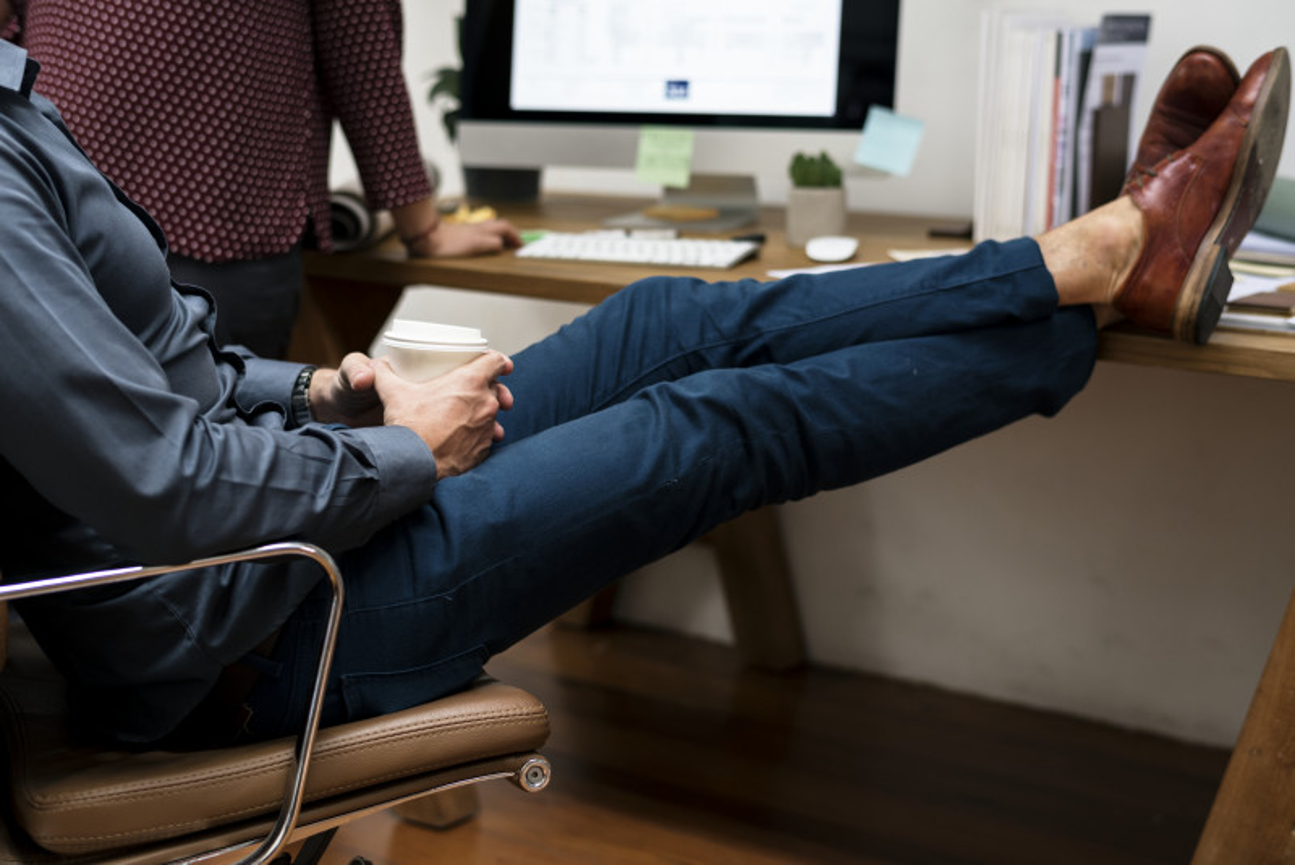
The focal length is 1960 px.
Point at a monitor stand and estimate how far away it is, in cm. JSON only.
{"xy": [698, 206], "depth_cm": 256.6}
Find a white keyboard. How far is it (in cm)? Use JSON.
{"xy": [640, 248], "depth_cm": 224.8}
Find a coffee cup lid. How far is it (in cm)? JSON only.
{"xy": [434, 334], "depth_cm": 169.9}
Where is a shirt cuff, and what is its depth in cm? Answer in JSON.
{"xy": [399, 468], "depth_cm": 160.2}
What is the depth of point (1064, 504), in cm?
247.8
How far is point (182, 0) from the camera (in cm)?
199.3
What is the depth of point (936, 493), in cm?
256.8
